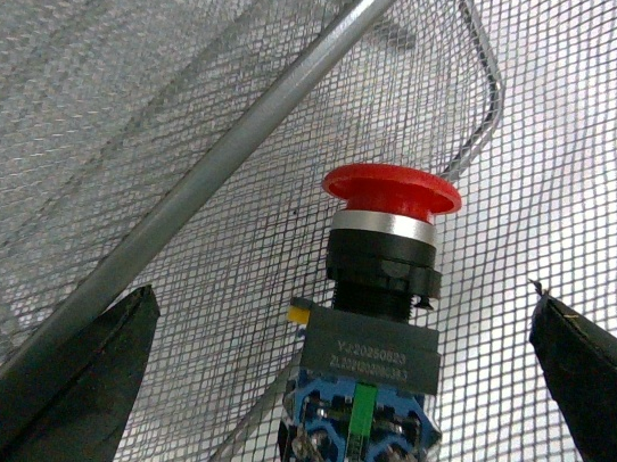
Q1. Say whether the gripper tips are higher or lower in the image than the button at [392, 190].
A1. lower

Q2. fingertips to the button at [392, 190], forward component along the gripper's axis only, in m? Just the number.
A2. 0.018

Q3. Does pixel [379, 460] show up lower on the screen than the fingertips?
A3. yes

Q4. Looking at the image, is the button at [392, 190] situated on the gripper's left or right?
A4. right

